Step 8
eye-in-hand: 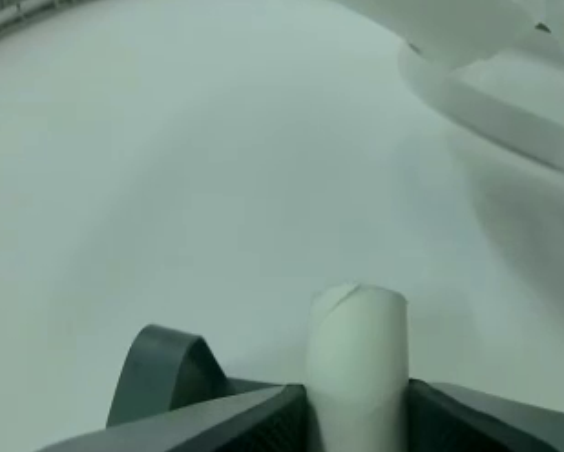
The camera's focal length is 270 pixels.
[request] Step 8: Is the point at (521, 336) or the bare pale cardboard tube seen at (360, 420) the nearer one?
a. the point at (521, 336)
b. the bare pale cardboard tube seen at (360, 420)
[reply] b.
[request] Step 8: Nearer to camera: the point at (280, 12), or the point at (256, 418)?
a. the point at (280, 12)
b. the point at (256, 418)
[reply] b.
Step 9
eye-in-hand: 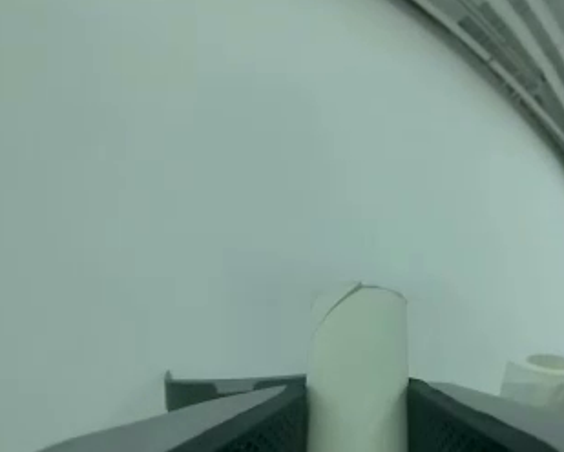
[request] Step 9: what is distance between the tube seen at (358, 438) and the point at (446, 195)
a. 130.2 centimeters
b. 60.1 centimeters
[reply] b.
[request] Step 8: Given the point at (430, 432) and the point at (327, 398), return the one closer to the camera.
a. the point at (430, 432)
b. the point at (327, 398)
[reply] a.
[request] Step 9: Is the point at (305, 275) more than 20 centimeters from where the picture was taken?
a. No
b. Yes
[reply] b.
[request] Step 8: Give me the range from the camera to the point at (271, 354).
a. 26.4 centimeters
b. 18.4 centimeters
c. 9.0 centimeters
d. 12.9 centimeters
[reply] b.
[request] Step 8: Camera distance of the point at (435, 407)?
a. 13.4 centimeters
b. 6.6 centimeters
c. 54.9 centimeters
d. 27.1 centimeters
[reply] b.
